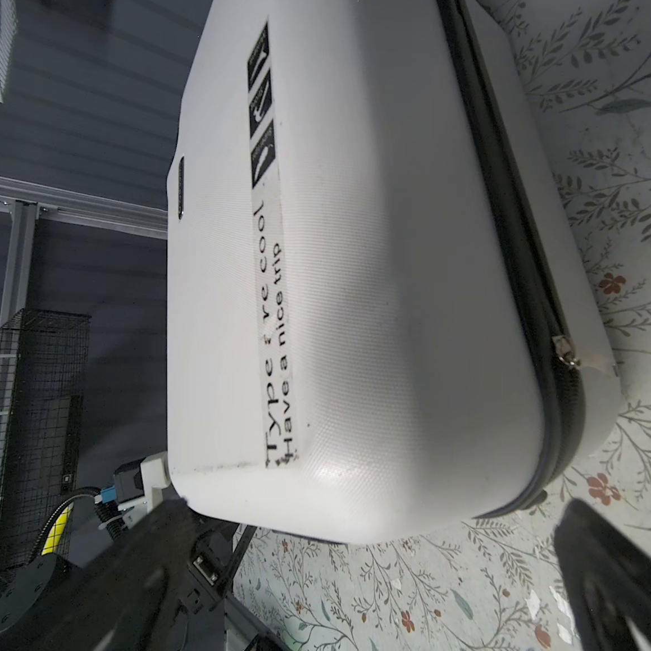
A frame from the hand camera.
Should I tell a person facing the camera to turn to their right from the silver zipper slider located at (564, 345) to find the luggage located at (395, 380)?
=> yes
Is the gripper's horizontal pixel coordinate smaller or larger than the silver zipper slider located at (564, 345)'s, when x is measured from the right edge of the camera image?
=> larger
